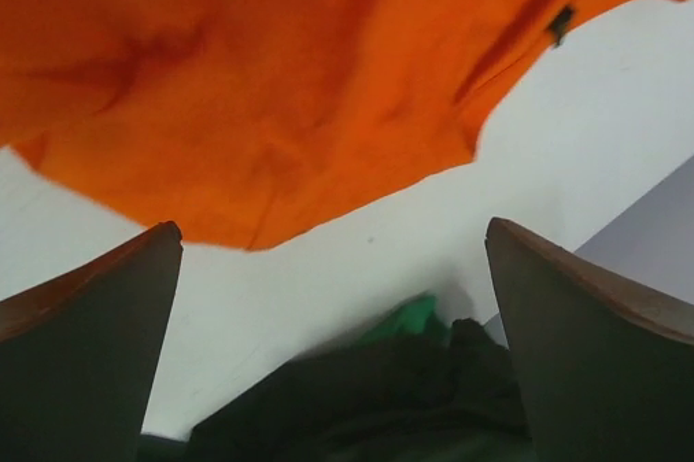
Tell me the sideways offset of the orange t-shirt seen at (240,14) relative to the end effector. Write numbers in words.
Three centimetres left.
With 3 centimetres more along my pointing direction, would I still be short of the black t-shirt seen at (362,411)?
No.
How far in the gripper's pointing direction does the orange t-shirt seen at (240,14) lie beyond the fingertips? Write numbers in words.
Eight centimetres.
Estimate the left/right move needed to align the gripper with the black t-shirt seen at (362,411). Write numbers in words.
Two centimetres right.
